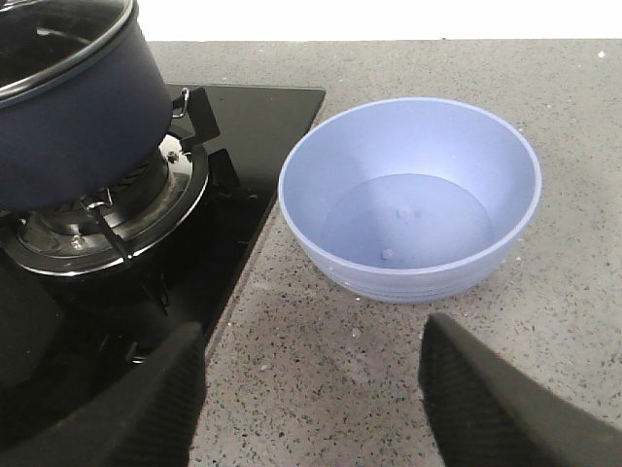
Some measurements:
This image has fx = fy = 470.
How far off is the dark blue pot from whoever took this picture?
about 284 millimeters
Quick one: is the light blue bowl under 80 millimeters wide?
no
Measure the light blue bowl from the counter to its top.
about 74 millimeters
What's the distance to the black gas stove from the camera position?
about 342 millimeters
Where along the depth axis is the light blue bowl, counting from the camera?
about 346 millimeters
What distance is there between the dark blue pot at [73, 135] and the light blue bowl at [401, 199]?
about 218 millimeters
